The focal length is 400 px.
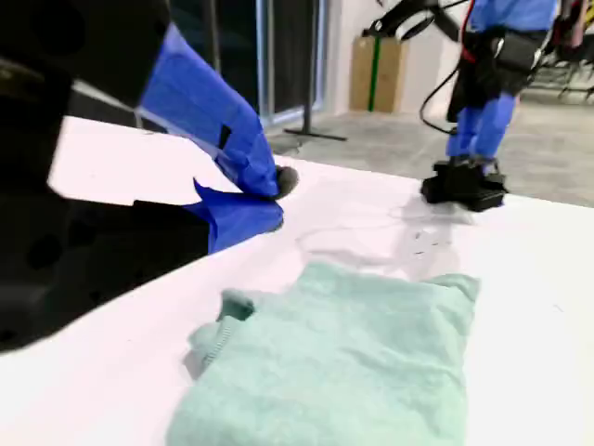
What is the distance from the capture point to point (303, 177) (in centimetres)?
47.1

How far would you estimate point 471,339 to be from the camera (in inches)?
9.22
